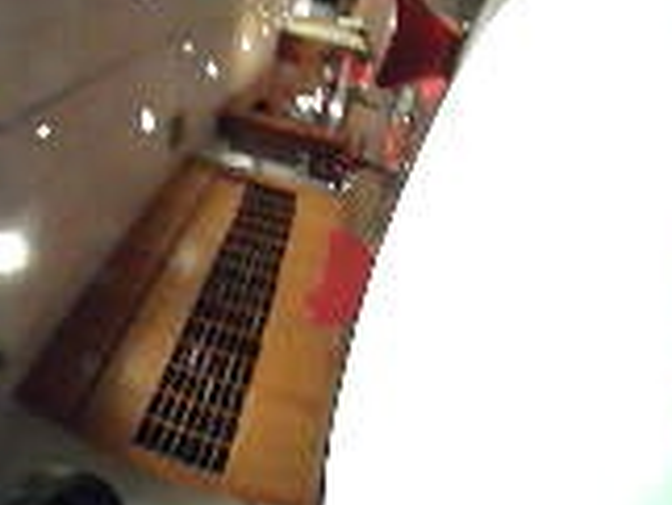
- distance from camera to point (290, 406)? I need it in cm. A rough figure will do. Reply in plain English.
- As far as I can tell, point (290, 406) is 273 cm from the camera.
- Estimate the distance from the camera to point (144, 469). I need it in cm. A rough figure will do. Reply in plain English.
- The picture puts point (144, 469) at a depth of 202 cm.
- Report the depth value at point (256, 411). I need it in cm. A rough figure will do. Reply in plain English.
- From the viewpoint of this photo, point (256, 411) is 262 cm away.
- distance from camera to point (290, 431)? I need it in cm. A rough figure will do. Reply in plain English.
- Along the camera's viewing axis, point (290, 431) is 259 cm out.
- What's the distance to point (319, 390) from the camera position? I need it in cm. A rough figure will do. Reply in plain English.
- The camera depth at point (319, 390) is 289 cm.
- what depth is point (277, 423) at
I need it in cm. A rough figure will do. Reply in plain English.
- From where the picture was taken, point (277, 423) is about 261 cm away.
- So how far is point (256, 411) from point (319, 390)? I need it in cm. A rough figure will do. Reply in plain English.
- The segment joining point (256, 411) and point (319, 390) has a length of 59 cm.
